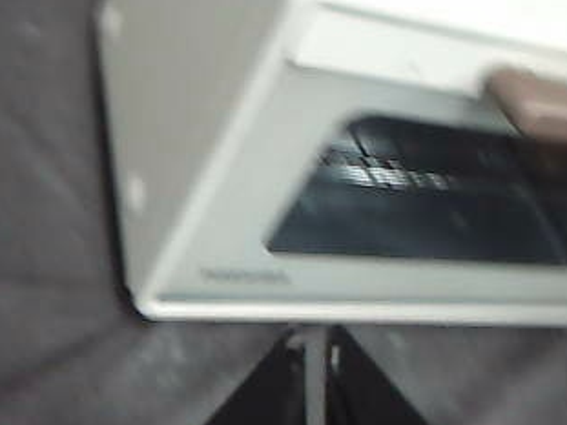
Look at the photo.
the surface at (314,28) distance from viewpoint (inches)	9.9
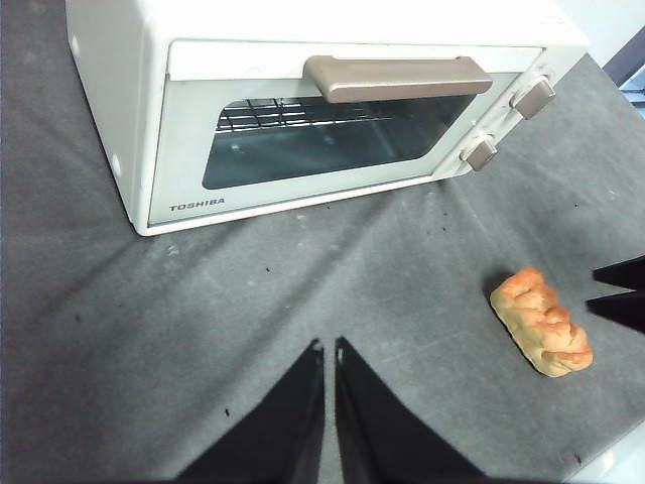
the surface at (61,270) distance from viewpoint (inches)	13.0
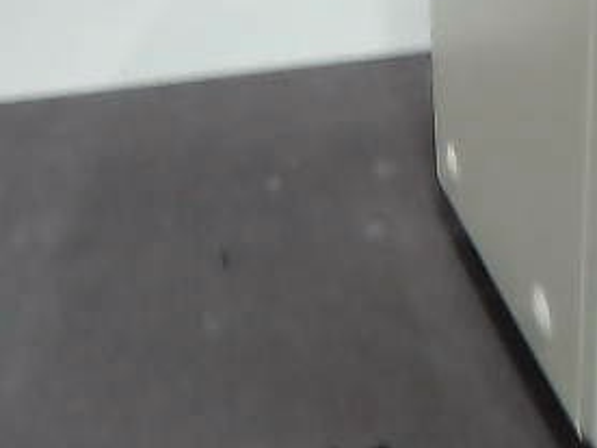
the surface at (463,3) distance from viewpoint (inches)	14.4
